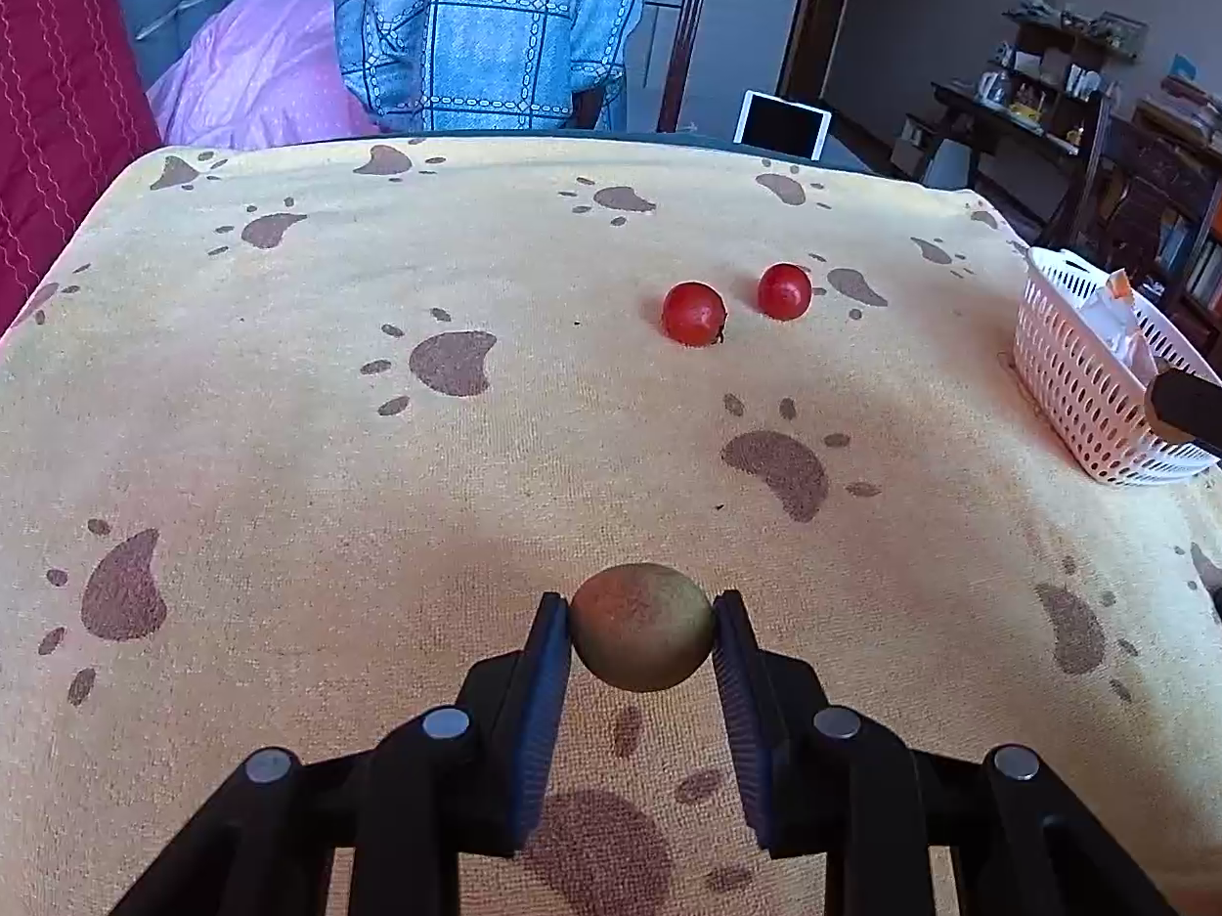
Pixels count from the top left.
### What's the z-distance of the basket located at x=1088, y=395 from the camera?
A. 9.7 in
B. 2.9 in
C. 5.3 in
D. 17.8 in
A.

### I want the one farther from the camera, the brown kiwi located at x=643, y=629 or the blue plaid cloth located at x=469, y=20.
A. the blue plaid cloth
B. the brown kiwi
A.

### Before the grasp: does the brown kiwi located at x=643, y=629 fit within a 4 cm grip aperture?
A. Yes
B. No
A.

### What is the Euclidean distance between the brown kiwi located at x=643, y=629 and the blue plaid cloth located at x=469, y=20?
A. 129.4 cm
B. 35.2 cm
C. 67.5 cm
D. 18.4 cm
C.

